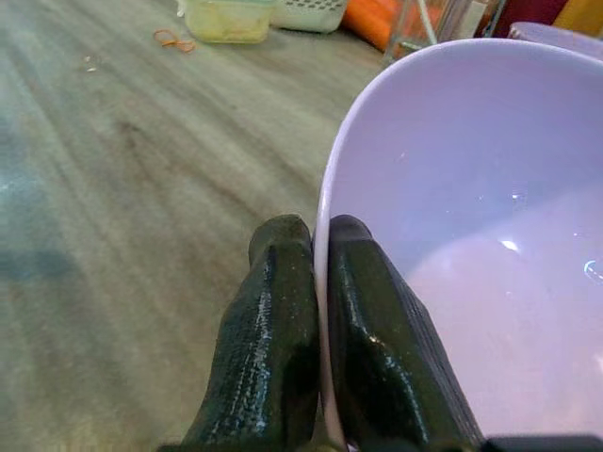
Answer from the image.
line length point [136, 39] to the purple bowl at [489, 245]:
34.9 cm.
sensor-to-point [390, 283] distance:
6.6 cm.
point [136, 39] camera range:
34.9 cm.
